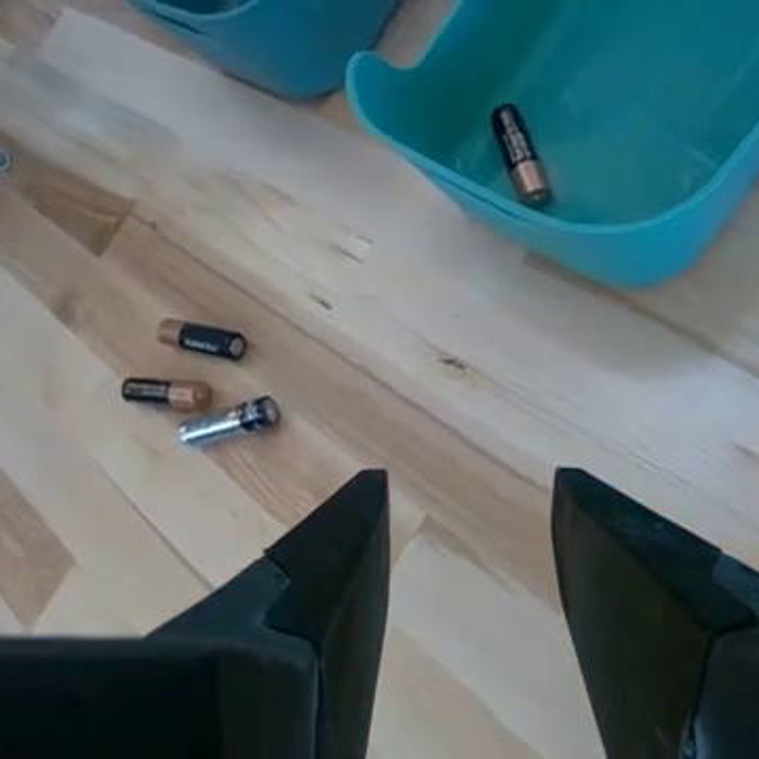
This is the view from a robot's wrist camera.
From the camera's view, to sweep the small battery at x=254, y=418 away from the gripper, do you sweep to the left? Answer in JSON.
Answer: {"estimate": "yes"}
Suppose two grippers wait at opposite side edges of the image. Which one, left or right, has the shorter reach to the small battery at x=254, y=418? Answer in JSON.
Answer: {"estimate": "left"}
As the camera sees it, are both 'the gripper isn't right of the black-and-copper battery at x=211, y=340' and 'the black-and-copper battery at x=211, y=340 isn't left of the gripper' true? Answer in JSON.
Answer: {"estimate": "no"}
